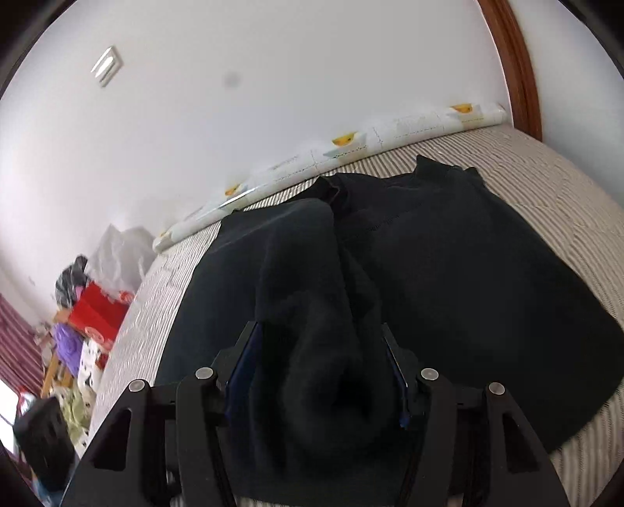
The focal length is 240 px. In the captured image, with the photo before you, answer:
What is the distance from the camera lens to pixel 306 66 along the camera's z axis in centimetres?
32.4

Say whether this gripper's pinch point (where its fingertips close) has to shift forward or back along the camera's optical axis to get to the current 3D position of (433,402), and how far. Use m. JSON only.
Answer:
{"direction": "back", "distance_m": 0.069}

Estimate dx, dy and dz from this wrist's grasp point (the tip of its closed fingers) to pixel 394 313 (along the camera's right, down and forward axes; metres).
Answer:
(0.053, -0.003, 0.027)

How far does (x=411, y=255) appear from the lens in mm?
182

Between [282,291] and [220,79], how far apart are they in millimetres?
448

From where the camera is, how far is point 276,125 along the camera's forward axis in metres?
0.405

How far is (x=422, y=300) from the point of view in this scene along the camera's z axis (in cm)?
15.3

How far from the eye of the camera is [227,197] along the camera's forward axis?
1.539 ft

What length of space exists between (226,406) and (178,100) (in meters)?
0.546

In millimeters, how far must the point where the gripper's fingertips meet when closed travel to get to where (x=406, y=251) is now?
104

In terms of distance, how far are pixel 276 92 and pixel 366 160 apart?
0.703 ft

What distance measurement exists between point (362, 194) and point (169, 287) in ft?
1.235

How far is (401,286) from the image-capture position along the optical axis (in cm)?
16.8

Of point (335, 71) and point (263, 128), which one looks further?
point (263, 128)

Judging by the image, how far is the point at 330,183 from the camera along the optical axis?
29.8 centimetres

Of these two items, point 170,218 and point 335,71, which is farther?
point 170,218

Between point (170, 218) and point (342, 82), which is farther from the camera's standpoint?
point (170, 218)

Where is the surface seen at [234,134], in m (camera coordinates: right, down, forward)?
(-0.161, -0.263, 0.416)

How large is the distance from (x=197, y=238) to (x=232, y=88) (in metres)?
0.330

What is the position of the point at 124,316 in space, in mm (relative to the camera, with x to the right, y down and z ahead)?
(-639, 171, 607)

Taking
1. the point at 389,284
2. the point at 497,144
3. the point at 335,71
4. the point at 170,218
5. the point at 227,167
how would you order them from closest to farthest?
the point at 389,284 < the point at 497,144 < the point at 335,71 < the point at 227,167 < the point at 170,218

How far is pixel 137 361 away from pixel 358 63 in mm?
637

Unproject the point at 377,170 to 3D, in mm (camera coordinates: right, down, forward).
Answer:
(99, -150, 352)

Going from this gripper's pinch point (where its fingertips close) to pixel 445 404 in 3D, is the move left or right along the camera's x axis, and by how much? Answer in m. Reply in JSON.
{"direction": "right", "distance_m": 0.040}

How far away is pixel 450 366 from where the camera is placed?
0.384 ft

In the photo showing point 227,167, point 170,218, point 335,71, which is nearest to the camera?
point 335,71

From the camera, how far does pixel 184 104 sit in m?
0.361
